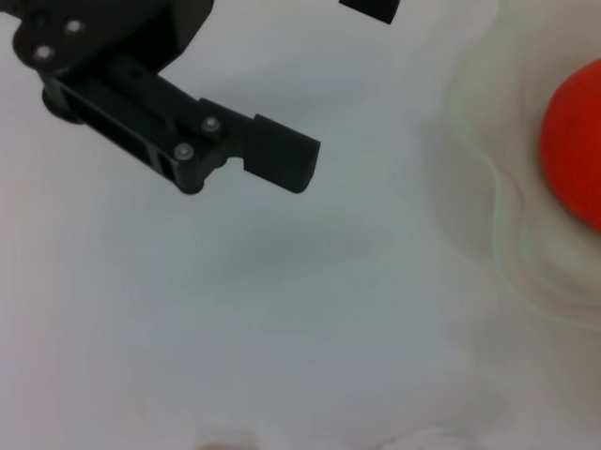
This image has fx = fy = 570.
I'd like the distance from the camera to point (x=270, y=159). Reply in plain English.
Approximately 15.3 cm.
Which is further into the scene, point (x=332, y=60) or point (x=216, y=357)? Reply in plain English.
Point (x=332, y=60), I'd say.
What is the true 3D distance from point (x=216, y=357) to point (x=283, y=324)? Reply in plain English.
Approximately 3.0 cm.
